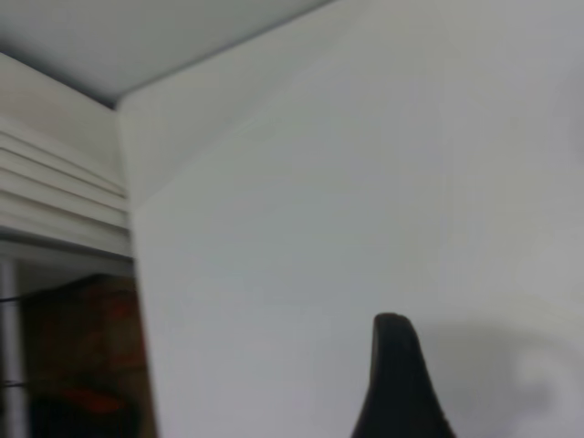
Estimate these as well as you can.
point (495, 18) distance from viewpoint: 59.1 centimeters
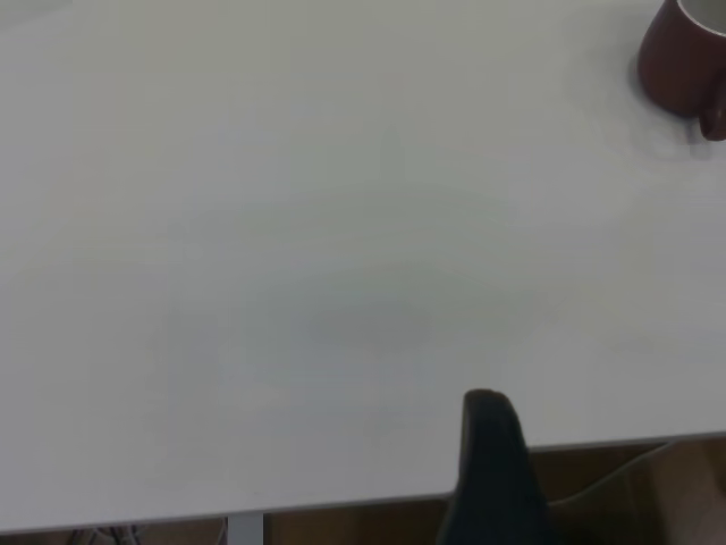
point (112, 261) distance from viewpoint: 49.9 centimeters
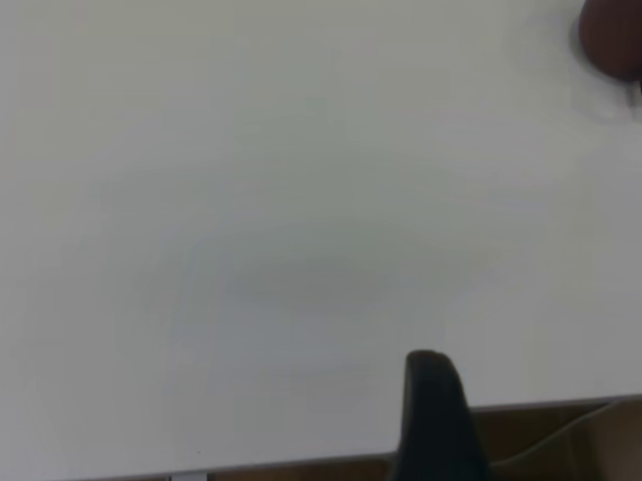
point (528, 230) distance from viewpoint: 48.1 centimeters
